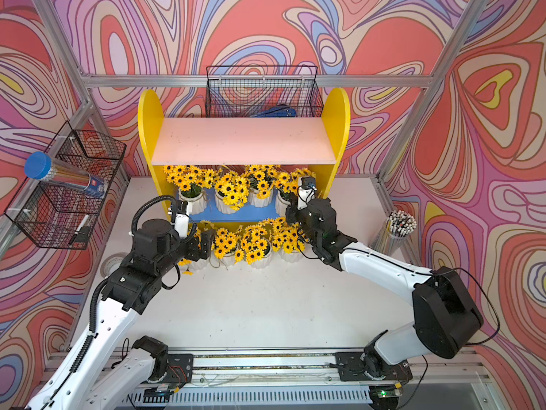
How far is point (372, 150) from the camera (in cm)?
117.3
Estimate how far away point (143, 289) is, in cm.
48.3
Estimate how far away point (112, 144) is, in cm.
86.8
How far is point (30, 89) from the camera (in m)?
0.706
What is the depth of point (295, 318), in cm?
84.0
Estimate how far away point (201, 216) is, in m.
0.913
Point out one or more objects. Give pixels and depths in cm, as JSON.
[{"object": "blue object in back basket", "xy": [282, 111], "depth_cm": 90.3}, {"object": "clear tube blue cap", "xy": [39, 166], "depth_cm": 64.0}]
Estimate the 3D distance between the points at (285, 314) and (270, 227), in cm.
27.4
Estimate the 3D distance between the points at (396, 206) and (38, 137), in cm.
132.0
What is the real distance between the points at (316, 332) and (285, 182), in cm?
47.2
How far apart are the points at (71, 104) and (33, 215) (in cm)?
41.4
